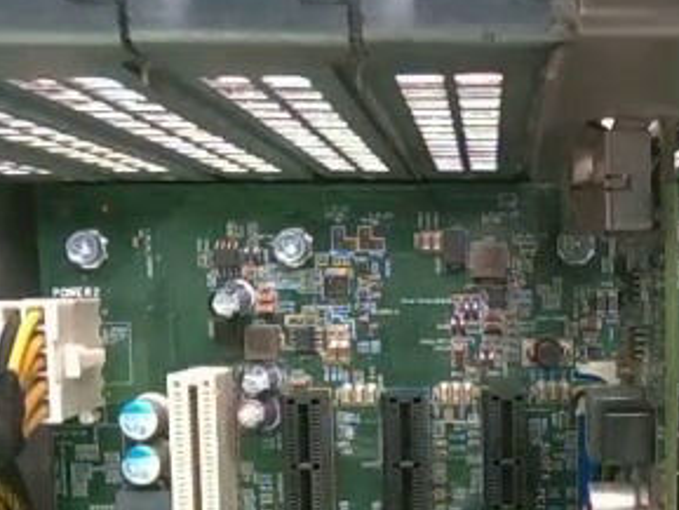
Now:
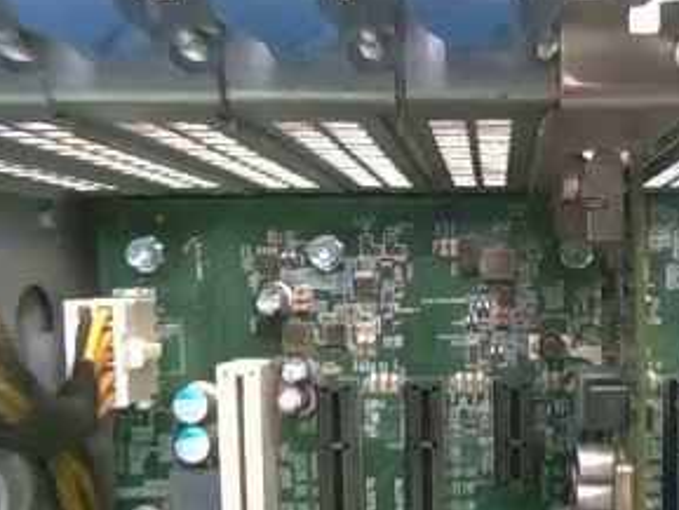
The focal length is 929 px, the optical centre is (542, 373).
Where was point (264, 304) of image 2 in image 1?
[221, 305]
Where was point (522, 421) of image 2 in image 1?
[515, 437]
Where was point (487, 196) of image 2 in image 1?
[475, 182]
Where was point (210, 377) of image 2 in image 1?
[160, 387]
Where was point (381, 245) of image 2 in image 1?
[355, 238]
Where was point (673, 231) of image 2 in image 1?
out of view
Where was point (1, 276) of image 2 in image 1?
out of view
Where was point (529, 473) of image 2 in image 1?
[523, 495]
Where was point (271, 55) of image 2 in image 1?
out of view
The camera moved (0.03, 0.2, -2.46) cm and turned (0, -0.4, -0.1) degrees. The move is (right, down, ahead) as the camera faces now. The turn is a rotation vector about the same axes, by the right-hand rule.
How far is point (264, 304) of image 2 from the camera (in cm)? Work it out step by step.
Match in image 1: (221, 305)
Lens distortion: small
Corrected for the turn = (221, 305) rotated by (0, 0.4, 0.1) degrees = (228, 305)
Shift in x = 228 - 264 = -36 px
Pixels from centre = 228 - 542 = -314 px
Depth = (focal length * move right - pixels from centre * move ahead) / shift = (929 * 0.03 - (-314) * (-2.46)) / (-36) = (27.87 - 772.44) / (-36) = -744.57 / (-36) = 20.7 cm
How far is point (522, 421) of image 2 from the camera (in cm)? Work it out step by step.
Match in image 1: (515, 437)
Lens distortion: small
Corrected for the turn = (515, 437) rotated by (0, 0.4, 0.1) degrees = (521, 437)
Shift in y = 437 - 421 = 16 px
Pixels from centre = 437 - 373 = 64 px
Depth = (focal length * move down - pixels from centre * move ahead) / shift = (929 * 0.2 - 64 * (-2.46)) / 16 = (185.8 - (-157.44)) / 16 = 343.24 / 16 = 21.5 cm
